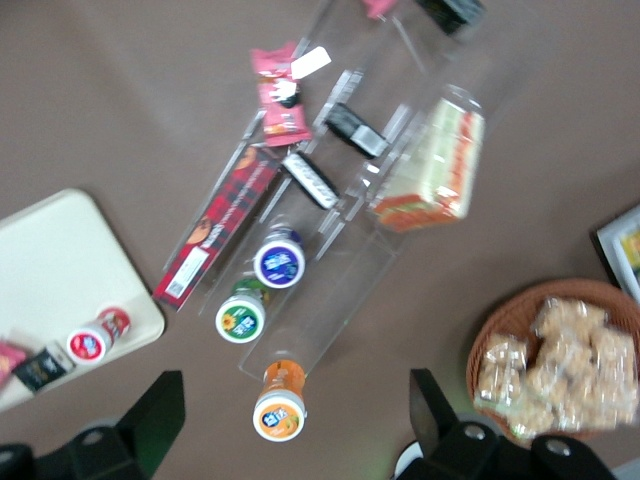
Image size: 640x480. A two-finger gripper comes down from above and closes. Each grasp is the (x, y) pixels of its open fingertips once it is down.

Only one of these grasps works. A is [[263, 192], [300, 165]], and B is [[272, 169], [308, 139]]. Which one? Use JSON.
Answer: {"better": "B", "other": "finger_hits_object"}

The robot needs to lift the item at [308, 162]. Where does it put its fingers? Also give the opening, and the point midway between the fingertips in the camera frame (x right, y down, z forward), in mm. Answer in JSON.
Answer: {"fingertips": [[294, 192], [327, 163]], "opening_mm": 53, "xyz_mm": [-16, -74, 461]}

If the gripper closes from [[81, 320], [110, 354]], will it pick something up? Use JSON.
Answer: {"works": true}

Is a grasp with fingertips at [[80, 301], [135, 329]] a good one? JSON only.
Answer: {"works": false, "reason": "slips"}

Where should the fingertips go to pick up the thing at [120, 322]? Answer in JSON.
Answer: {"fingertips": [[78, 318], [117, 353]]}

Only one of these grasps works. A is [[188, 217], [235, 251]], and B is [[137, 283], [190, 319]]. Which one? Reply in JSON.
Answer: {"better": "A", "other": "slips"}

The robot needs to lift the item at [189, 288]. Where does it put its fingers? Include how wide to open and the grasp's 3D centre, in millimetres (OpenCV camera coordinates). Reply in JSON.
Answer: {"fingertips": [[197, 211], [239, 240]], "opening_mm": 66, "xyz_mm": [-139, -19, 507]}

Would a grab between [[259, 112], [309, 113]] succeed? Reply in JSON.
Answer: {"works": false, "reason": "blocked"}

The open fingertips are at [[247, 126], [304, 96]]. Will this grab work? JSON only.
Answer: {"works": false, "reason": "blocked"}

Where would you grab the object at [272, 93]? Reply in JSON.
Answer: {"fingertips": [[252, 116], [311, 87]]}

